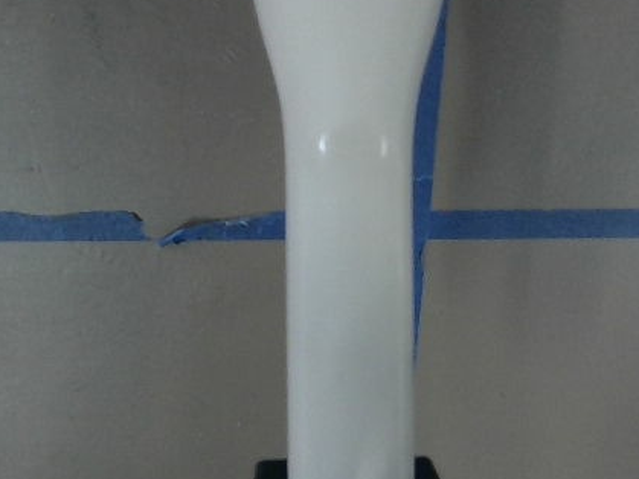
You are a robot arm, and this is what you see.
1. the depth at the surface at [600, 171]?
21.8 centimeters
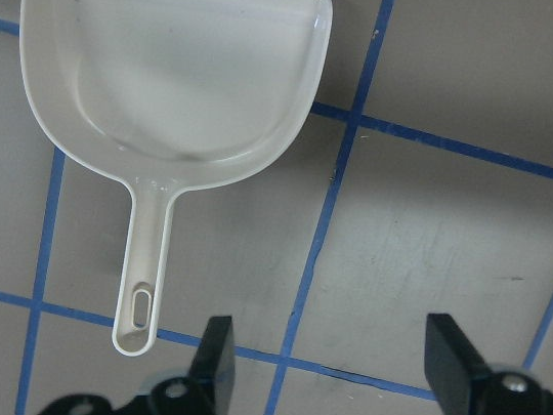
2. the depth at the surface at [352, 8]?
39.3 centimeters
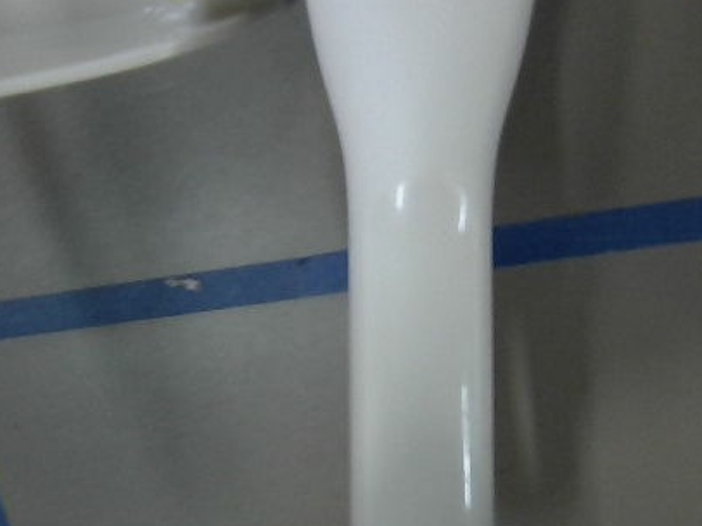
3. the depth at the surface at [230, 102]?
18.1 centimeters
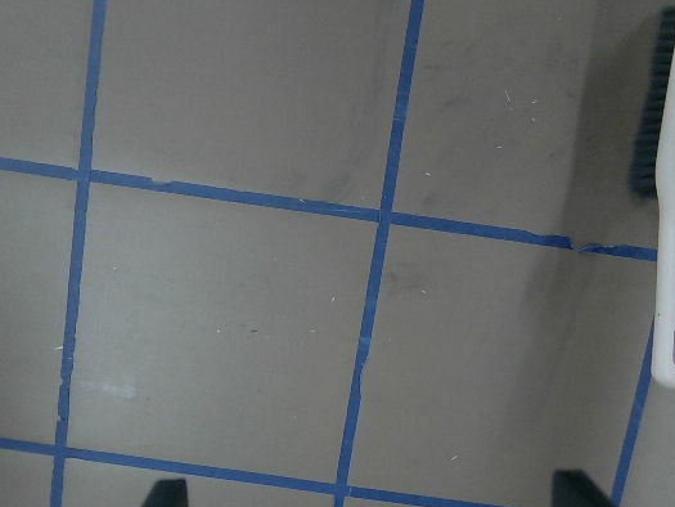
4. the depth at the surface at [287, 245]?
48.6 centimeters
